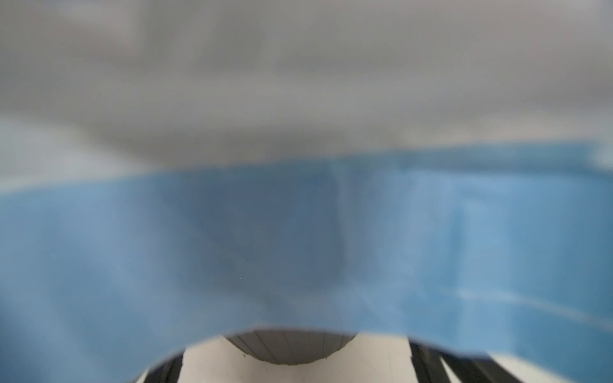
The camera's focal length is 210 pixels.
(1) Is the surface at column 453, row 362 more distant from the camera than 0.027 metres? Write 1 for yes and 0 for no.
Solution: 1
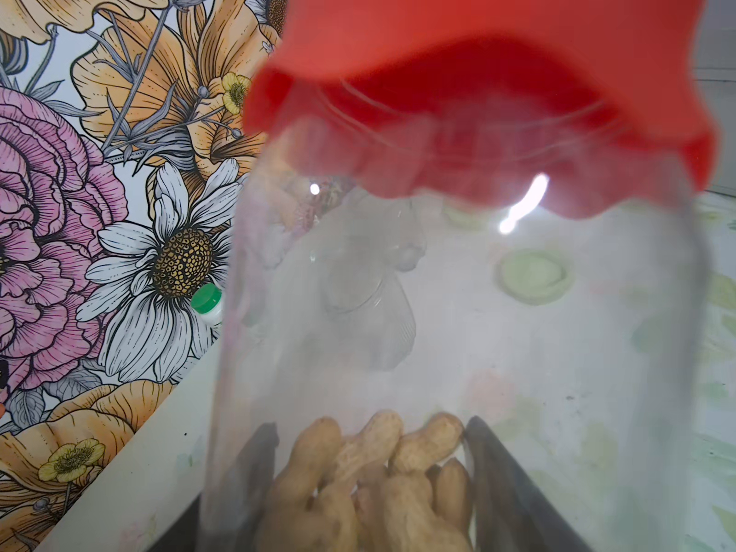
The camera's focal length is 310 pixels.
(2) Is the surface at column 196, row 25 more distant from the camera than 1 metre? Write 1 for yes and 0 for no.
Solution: 0
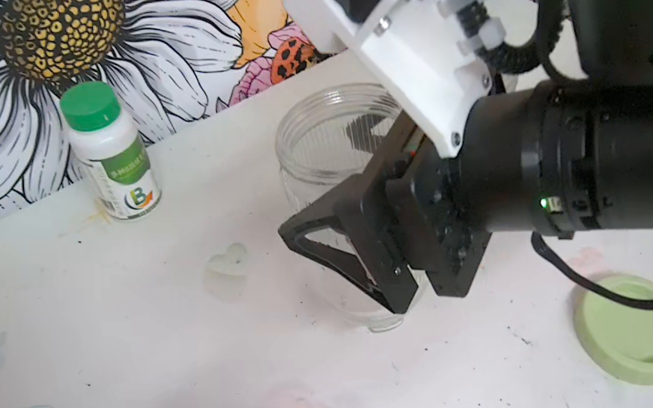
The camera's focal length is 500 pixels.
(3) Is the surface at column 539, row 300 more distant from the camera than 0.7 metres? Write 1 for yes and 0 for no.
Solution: 0
